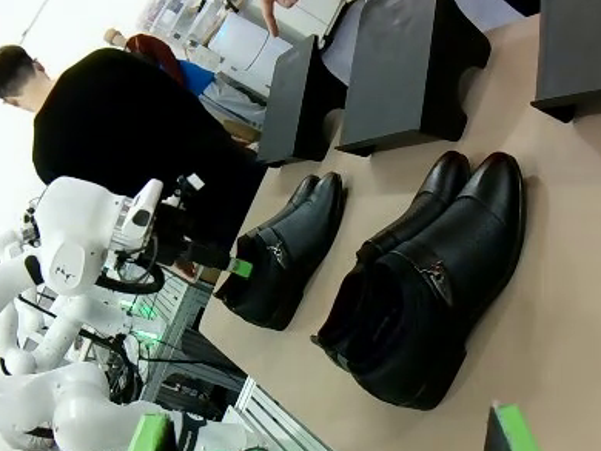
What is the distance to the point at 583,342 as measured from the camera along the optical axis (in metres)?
0.39

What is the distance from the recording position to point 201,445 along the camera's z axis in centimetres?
102.6

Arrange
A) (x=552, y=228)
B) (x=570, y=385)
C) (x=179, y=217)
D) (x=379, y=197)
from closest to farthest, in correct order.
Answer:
(x=570, y=385) → (x=552, y=228) → (x=379, y=197) → (x=179, y=217)

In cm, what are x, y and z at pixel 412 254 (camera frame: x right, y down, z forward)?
(10.1, 2.6, 50.0)

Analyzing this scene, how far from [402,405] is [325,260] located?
369 mm

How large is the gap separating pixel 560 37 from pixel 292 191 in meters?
0.71

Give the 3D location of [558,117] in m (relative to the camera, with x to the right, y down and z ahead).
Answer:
(0.253, -0.110, 0.505)

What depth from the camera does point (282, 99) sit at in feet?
3.70

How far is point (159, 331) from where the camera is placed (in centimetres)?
218.3

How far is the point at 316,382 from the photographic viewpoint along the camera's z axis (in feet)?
2.33

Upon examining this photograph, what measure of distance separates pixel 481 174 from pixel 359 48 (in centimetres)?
38.2

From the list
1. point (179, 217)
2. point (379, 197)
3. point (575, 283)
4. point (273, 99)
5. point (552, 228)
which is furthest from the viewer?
point (273, 99)

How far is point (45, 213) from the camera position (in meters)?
0.79

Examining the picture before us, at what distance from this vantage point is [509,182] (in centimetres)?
51.6

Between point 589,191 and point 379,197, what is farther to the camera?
point 379,197

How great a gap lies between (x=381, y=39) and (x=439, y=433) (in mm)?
549

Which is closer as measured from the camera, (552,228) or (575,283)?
(575,283)

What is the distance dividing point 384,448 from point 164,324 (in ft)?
5.84

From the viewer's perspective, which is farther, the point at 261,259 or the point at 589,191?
the point at 261,259

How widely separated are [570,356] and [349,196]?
519mm

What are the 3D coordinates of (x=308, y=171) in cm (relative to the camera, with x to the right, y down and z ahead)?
(1.6, -10.4, 107.1)

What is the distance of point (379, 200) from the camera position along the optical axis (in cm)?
78.5

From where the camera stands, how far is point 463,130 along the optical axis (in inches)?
26.66
